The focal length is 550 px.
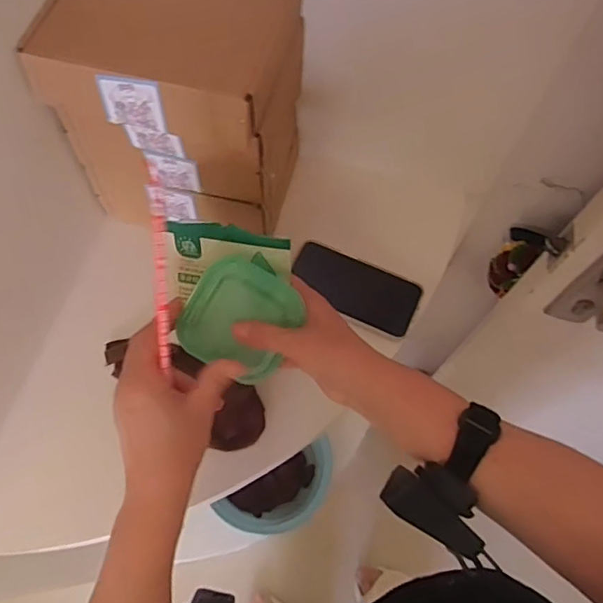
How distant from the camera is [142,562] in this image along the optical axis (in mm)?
368

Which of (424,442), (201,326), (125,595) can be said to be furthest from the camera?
(201,326)

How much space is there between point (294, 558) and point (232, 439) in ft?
3.15

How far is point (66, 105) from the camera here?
48.9cm

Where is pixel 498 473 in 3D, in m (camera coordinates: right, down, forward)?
(0.137, 0.118, 0.398)

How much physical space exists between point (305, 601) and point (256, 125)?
126.5cm

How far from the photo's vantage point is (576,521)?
373 mm

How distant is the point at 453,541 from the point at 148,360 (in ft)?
0.82

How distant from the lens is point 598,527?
0.37 m

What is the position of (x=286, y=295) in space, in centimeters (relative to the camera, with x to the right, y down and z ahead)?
(-1.3, -0.5, 44.4)

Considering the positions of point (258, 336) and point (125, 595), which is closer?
point (125, 595)

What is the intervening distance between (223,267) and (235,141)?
10.5 cm

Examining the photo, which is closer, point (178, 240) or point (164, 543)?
point (164, 543)

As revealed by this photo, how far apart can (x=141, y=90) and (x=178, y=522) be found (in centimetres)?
32.5

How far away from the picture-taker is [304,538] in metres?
1.38

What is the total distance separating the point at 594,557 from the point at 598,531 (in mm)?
16

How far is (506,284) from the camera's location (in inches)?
30.09

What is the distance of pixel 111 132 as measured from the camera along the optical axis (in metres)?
0.54

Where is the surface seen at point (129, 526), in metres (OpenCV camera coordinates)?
(-0.118, 0.152, 0.382)

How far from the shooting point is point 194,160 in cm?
49.8

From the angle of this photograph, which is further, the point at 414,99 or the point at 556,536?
the point at 414,99

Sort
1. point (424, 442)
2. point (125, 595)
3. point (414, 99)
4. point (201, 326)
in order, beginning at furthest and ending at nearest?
point (414, 99) > point (201, 326) > point (424, 442) > point (125, 595)

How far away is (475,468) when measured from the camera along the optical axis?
1.320ft
